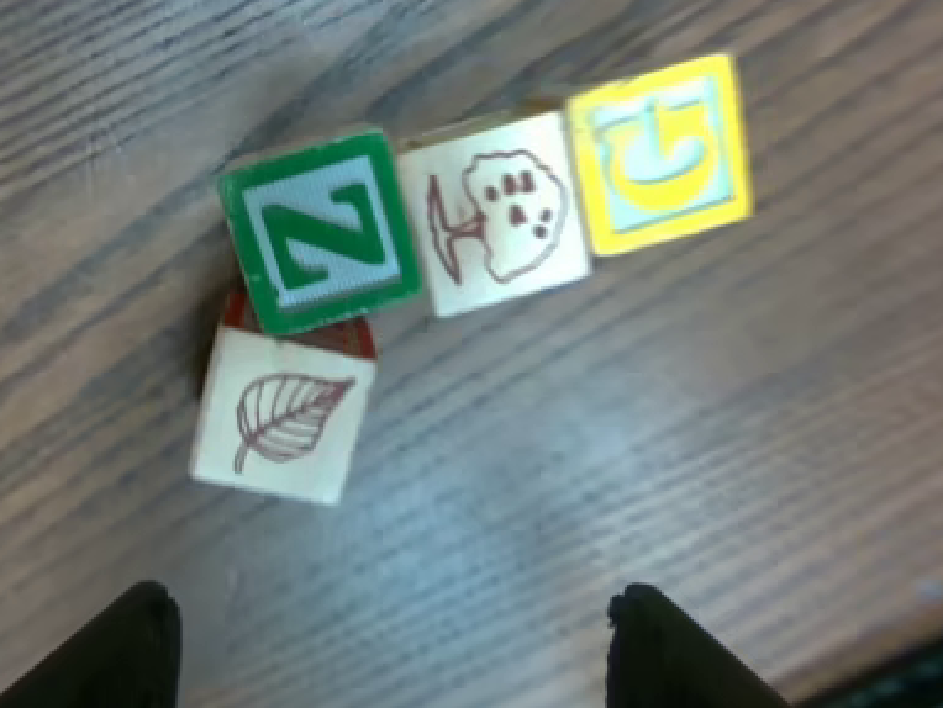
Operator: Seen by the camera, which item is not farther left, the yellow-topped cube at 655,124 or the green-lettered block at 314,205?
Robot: the yellow-topped cube
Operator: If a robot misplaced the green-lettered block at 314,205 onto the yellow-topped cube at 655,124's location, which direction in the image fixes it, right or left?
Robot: left
